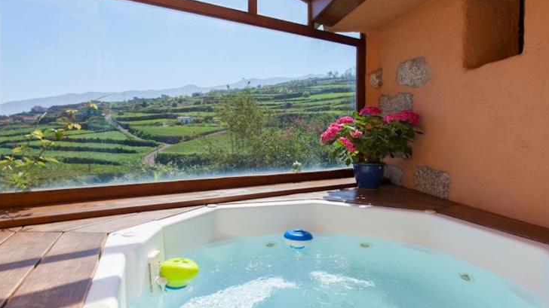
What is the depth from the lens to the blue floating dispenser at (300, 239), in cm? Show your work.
Edges: (283, 237), (313, 237)
Actual span across the view ~ 17.4 cm
Span in pixels = 313 - 283 = 30 px
Focal length ~ 370 px
Depth = focal length * actual span / span in pixels = 370 * 17.4 / 30 = 214.6 cm
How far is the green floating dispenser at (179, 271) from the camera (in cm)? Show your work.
Edges: (159, 270), (199, 270)
Actual span across the view ~ 17.8 cm
Span in pixels = 199 - 159 = 40 px
Depth = focal length * actual span / span in pixels = 370 * 17.8 / 40 = 164.7 cm
